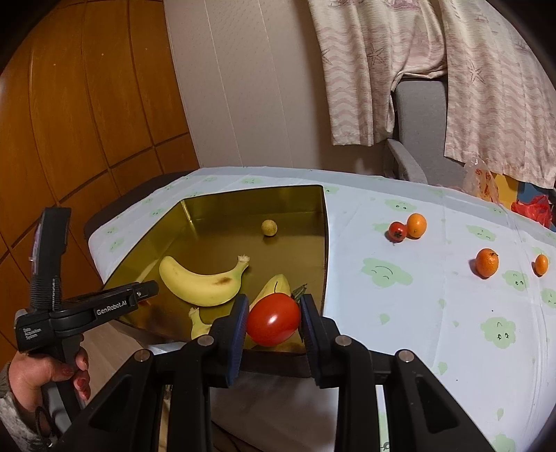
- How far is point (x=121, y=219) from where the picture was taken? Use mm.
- 576 mm.
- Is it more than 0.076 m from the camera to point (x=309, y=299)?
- Yes.
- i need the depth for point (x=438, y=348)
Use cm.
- 14.0 cm.
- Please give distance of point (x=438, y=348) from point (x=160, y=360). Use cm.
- 22.5 cm.
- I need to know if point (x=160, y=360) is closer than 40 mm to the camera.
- No.
